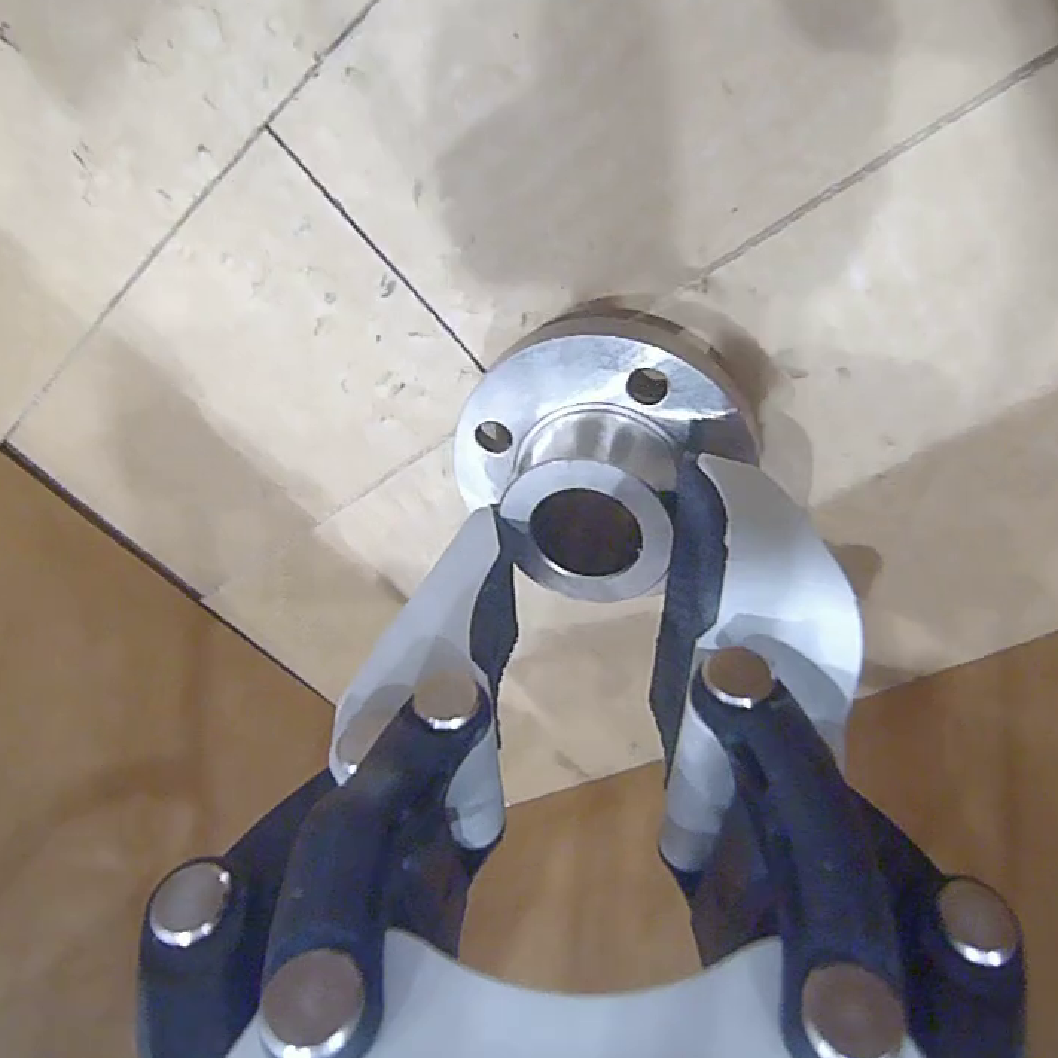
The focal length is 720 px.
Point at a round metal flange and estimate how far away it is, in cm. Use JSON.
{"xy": [570, 438], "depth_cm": 12.2}
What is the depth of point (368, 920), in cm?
6.5
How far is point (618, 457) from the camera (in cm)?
11.9
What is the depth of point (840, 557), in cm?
15.3
